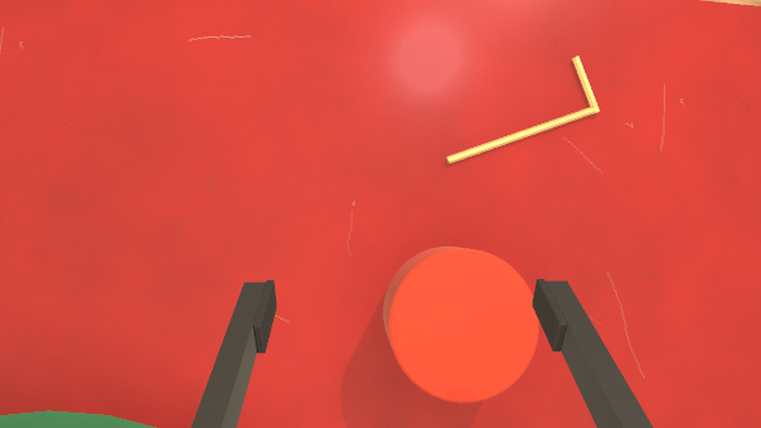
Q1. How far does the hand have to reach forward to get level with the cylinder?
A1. Close to 1.8 cm.

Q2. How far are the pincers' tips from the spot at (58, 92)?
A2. Around 16.0 cm to the spot at (58, 92).

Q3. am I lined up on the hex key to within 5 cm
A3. No.

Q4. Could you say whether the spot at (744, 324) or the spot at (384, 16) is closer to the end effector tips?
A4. My pick is the spot at (384, 16).

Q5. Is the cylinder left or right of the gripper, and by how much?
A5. Around 2.1 cm right.

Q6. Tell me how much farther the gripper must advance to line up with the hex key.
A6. It's 8.0 cm.

